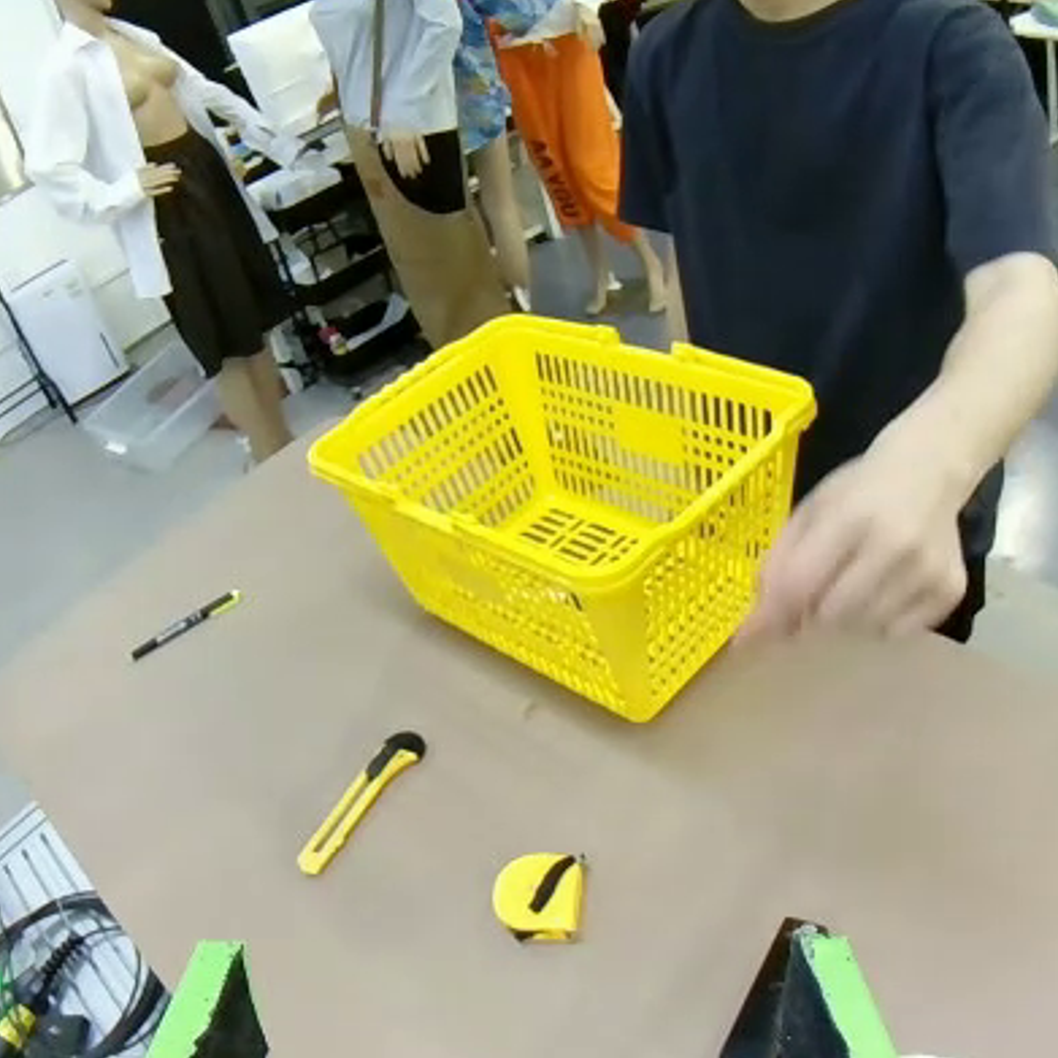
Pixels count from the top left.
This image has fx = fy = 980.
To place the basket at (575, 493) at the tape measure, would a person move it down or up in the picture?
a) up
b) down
b) down
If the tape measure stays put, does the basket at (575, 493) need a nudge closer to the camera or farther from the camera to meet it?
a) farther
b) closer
b) closer
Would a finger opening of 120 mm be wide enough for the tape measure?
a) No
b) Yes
b) Yes
